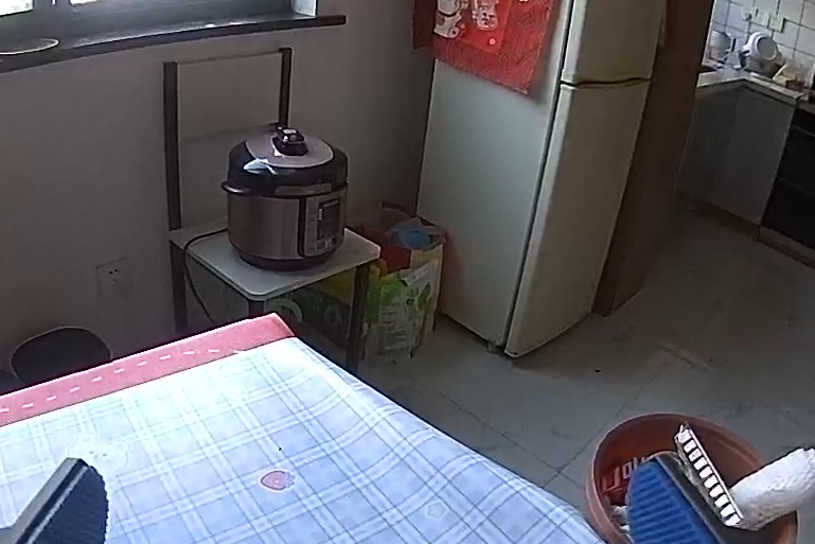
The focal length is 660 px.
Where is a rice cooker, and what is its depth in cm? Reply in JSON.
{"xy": [283, 186], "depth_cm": 135.9}
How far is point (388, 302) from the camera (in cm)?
182.2
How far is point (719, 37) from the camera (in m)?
3.085
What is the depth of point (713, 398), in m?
1.894
